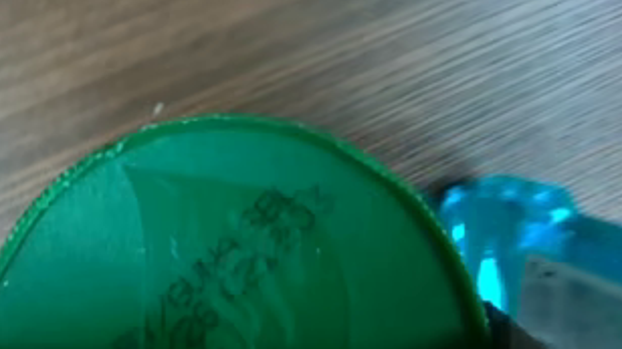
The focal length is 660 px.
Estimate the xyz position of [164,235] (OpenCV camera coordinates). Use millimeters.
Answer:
(-17, 7, 76)

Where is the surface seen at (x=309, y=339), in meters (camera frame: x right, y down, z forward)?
(0.000, 0.019, 0.077)

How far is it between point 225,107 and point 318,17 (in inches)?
1.46

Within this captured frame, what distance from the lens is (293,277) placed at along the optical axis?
0.078 metres

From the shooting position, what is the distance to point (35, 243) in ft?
0.240

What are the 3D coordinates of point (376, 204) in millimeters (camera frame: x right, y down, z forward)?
(8, 3, 80)

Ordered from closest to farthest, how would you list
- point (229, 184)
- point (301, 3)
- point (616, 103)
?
point (229, 184)
point (301, 3)
point (616, 103)

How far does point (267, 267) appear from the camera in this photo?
7.7cm

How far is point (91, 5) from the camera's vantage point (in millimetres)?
162

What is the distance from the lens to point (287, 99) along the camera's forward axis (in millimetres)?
184

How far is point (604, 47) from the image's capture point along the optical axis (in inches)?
8.65

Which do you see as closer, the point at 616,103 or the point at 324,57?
the point at 324,57

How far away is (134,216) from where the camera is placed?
0.248 feet

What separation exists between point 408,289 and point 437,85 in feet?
0.425

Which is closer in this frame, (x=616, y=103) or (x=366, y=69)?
(x=366, y=69)

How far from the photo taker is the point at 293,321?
0.077 m

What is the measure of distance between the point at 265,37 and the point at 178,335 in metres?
0.119

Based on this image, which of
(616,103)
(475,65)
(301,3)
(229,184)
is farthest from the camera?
(616,103)

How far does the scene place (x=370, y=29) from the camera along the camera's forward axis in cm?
19.0

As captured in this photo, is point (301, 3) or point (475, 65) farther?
point (475, 65)

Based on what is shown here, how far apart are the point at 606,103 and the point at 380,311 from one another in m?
0.173

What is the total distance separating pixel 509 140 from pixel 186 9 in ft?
0.356
